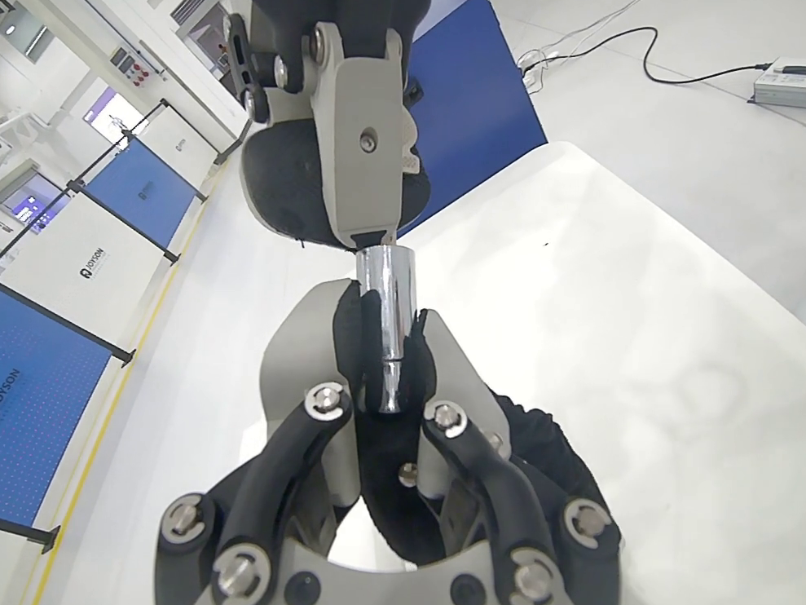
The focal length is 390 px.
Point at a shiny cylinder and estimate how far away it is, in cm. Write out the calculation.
Pixel: (383, 267)
Edges: (384, 244), (394, 413)
Apparent size = √((394 - 384)² + (413 - 244)²) = 169 px
Real size ≈ 4.9 cm
Distance = focal length · real size / apparent size = 390 · 4.9 / 169 = 11.3 cm
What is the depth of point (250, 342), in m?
2.12
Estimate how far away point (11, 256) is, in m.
3.17
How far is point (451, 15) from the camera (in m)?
0.52
